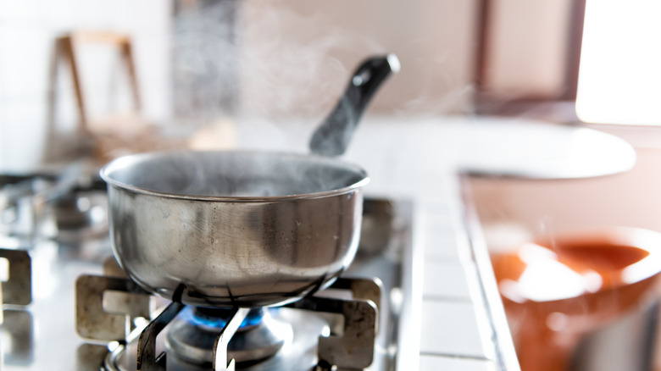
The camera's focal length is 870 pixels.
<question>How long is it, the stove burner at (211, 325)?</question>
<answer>About 2.9 inches</answer>
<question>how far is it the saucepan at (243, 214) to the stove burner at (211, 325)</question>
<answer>About 3.8 inches</answer>
